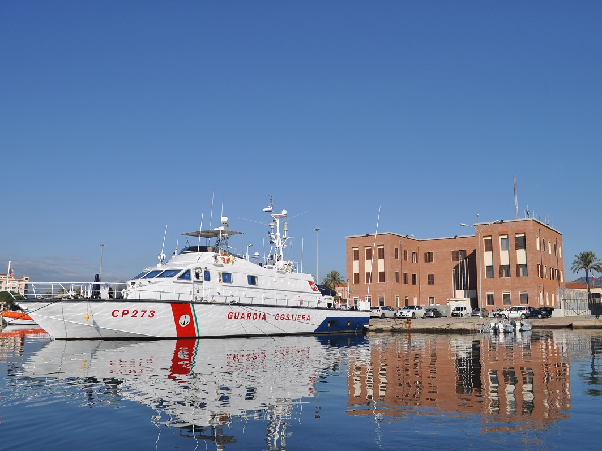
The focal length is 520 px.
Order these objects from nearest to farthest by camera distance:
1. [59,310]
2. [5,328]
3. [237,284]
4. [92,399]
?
[92,399], [59,310], [237,284], [5,328]

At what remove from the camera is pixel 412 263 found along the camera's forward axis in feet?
227

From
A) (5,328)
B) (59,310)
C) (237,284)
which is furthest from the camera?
(5,328)

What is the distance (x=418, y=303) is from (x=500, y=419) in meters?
63.3

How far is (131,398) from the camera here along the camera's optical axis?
10159 millimetres

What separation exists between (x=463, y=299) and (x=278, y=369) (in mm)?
47026

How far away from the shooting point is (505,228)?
5926cm

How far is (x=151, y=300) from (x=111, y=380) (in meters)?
13.3

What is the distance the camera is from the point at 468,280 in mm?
65795

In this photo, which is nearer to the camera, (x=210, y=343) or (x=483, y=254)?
(x=210, y=343)

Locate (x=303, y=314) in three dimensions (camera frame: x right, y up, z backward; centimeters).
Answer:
(18, -565, -3257)

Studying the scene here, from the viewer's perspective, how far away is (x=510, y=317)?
46.4 m

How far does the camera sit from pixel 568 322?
132 ft

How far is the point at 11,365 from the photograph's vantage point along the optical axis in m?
16.0

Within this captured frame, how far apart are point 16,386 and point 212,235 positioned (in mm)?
20425

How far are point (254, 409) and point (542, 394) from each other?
576cm

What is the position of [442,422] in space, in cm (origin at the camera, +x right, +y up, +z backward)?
(213, -298, -775)

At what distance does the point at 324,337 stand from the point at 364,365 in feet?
53.8

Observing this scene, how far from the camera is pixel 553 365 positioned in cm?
1518

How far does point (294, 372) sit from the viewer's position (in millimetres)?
14181

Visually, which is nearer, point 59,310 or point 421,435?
point 421,435

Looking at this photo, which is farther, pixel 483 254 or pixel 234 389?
pixel 483 254

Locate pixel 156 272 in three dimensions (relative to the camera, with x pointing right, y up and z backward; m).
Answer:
(-7.68, -2.51, -27.70)
